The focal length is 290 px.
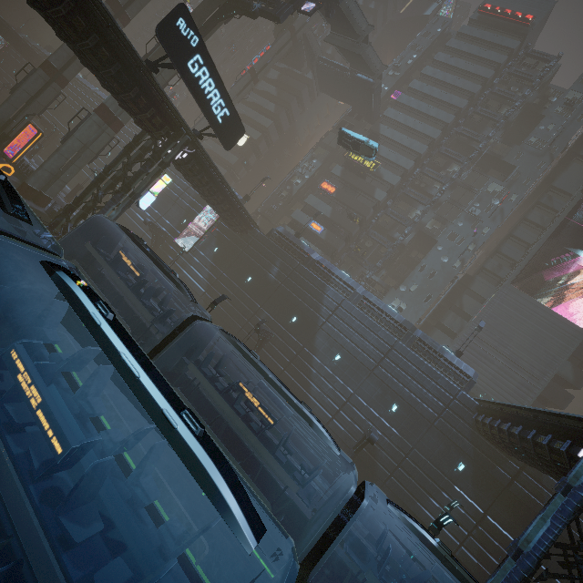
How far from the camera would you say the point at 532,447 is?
47.5 feet

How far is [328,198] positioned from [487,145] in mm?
24183

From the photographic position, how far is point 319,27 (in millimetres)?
55156

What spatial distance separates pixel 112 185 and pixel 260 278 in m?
14.9

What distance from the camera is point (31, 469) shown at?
399cm

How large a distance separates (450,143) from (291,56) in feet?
102

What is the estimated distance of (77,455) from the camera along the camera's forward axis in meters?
4.24

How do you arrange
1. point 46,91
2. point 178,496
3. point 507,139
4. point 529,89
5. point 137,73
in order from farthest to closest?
point 507,139 → point 529,89 → point 46,91 → point 137,73 → point 178,496

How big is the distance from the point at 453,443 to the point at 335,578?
56.1ft

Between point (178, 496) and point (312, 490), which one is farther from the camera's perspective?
point (312, 490)

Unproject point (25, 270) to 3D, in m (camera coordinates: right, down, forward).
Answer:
(-5.93, -0.48, 6.51)

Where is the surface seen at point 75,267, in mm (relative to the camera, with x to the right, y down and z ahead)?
(-10020, -1118, 13500)

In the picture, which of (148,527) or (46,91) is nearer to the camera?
(148,527)

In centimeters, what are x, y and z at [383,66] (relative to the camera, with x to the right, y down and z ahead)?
(1214, -2978, 3866)

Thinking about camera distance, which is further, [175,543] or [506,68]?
[506,68]

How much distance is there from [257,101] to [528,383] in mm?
59385

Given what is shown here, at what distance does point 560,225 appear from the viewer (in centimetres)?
5038

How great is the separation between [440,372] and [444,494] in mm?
8892

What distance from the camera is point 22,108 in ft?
93.1

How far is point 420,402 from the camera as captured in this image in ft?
78.4

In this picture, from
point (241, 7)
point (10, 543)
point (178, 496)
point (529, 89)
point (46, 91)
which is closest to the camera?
point (10, 543)

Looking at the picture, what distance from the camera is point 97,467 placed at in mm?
3953

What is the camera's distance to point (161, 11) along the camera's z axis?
69.5 meters
